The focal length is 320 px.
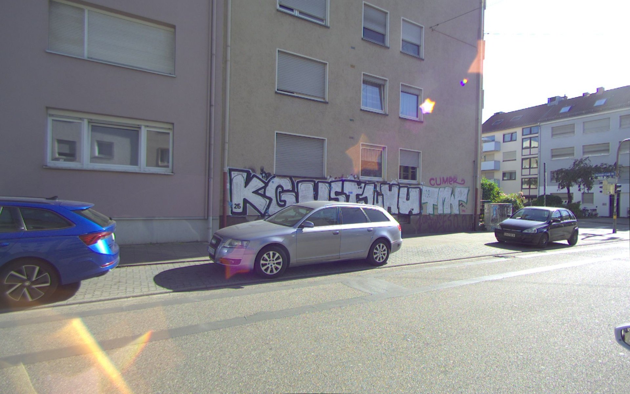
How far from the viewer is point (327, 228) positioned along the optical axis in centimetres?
706

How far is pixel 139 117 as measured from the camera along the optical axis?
913cm

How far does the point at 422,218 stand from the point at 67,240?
43.8 ft

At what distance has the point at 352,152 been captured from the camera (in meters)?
12.8

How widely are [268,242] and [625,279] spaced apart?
7.30 meters

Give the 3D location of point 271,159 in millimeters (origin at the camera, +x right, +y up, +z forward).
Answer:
(-1580, 1330, 11111)

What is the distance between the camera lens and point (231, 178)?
10.4m

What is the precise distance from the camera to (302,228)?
22.3ft

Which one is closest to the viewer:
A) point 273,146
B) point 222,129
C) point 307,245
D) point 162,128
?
point 307,245

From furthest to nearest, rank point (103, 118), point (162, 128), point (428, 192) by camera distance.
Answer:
1. point (428, 192)
2. point (162, 128)
3. point (103, 118)

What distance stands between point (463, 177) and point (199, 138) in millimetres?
12827

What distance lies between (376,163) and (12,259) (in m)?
12.4

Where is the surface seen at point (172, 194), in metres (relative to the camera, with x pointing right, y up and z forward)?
(-4.25, 0.13, 9.47)

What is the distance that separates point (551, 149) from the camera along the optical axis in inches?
1695

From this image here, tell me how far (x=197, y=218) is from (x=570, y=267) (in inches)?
393

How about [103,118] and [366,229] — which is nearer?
[366,229]

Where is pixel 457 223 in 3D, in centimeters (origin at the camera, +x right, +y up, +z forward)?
(704, -118, 1623)

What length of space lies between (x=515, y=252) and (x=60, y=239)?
11.0 meters

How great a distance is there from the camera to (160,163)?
9.56 meters

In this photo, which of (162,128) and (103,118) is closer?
(103,118)

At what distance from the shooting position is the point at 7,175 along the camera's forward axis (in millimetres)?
7686

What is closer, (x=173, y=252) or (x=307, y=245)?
(x=307, y=245)

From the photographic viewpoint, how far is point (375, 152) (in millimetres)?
13717
